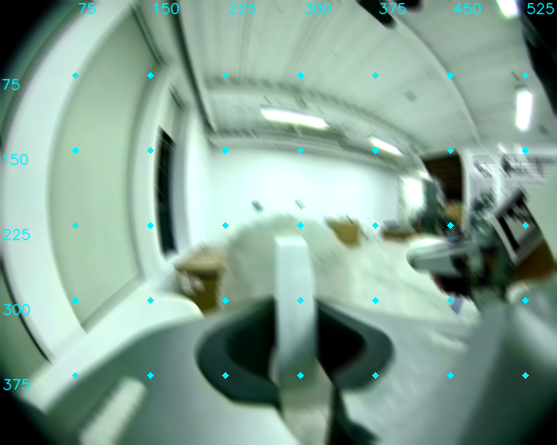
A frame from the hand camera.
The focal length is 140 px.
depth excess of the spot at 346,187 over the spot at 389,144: 123 centimetres
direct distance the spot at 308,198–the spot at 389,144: 227 centimetres
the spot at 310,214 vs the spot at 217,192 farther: The spot at 310,214
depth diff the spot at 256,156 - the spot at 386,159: -51 centimetres
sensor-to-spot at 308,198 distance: 343 centimetres
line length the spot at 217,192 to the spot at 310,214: 224 centimetres
